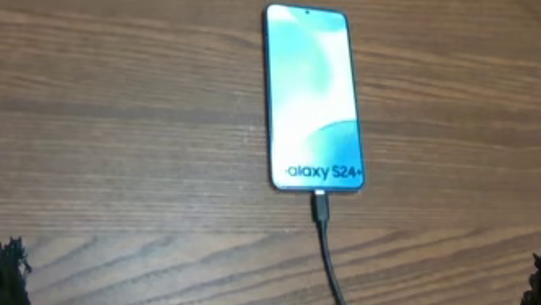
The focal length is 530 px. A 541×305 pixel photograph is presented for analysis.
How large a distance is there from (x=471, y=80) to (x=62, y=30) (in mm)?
356

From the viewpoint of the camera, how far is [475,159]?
0.461 meters

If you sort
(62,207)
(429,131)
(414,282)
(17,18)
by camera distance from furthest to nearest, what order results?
(429,131), (414,282), (17,18), (62,207)

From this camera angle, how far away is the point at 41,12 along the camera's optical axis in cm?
38.2

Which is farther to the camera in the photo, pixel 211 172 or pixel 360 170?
pixel 360 170

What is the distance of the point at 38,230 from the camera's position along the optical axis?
0.342 metres

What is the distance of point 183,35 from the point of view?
411 millimetres

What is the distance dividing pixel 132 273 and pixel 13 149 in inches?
4.43

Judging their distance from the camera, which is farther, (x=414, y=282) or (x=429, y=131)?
(x=429, y=131)

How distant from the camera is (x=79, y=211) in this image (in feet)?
1.158

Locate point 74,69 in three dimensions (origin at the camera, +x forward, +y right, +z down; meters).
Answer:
(0.378, -0.140, -0.060)

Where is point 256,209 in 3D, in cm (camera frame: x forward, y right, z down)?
(38.9, -1.0, 4.0)

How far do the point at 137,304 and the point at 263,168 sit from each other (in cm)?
12.6

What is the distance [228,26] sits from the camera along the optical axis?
1.396 feet

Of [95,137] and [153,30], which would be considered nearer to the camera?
[95,137]

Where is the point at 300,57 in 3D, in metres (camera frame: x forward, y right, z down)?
(0.427, 0.025, -0.077)

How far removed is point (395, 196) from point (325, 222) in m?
0.069

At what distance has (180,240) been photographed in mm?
367

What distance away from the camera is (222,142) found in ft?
1.296

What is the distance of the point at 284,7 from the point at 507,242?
271mm

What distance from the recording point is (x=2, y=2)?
37.6cm

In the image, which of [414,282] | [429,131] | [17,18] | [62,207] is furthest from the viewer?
[429,131]

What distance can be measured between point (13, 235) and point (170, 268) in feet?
0.325
